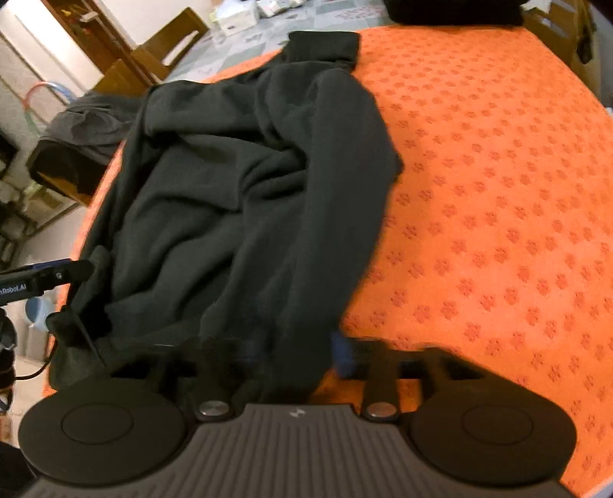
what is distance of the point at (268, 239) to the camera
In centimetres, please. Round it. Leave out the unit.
16
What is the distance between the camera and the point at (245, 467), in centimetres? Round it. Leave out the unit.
4
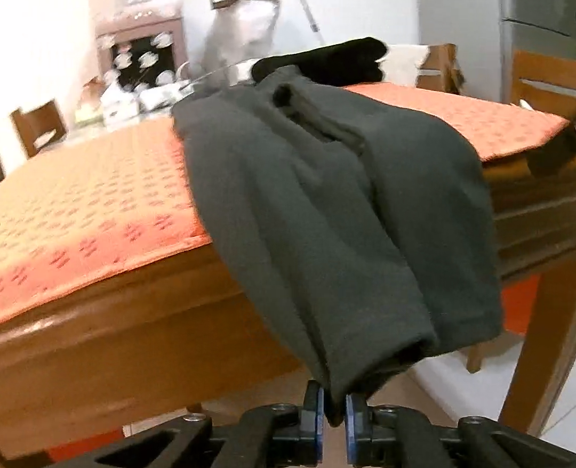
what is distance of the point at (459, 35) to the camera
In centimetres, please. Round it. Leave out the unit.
139
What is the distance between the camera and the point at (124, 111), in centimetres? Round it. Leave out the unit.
94
